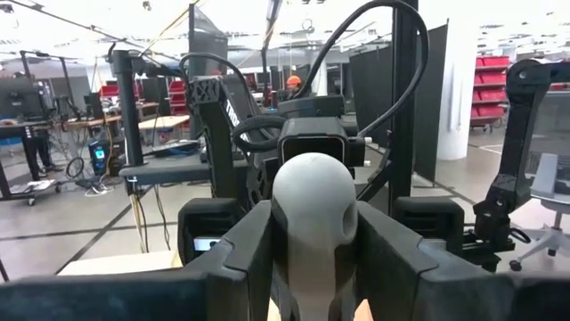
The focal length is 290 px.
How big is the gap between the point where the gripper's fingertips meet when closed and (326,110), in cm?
16.4

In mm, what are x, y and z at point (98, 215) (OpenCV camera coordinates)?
(-2026, 558, 3060)

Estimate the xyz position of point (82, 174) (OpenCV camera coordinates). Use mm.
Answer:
(-2960, 160, 4118)

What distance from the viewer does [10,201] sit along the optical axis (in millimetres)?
3503

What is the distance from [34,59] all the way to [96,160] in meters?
1.719

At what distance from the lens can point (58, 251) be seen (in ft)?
7.849

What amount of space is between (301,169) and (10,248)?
346.6 centimetres

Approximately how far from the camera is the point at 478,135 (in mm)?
5491

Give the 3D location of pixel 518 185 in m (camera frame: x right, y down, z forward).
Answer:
(0.481, 0.047, 0.593)

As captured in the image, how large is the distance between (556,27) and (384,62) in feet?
8.422

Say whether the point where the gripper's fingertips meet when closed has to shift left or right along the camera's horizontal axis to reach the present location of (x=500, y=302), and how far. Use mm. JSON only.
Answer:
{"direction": "right", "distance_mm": 20}

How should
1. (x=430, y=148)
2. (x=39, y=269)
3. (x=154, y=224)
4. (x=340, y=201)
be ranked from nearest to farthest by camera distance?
(x=340, y=201)
(x=39, y=269)
(x=154, y=224)
(x=430, y=148)

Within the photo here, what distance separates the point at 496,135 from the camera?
5.411m

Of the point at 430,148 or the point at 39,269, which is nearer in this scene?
the point at 39,269

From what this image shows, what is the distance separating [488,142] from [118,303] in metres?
6.127

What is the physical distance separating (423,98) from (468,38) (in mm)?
1094

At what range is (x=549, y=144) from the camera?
1.723 m

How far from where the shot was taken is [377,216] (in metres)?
0.090

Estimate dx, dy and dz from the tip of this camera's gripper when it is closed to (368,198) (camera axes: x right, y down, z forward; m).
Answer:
(0.152, 0.052, 0.472)

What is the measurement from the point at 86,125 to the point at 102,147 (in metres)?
0.375

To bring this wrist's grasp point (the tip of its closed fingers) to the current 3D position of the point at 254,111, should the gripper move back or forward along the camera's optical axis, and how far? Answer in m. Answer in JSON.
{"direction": "forward", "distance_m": 0.284}

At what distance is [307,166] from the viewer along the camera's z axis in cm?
9.1

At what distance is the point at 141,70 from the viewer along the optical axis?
3.285 ft

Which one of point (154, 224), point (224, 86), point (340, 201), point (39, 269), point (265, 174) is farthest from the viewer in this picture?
point (154, 224)

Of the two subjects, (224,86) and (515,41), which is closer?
(224,86)

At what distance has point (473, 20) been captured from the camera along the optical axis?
3457 millimetres

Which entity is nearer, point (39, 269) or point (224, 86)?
point (224, 86)
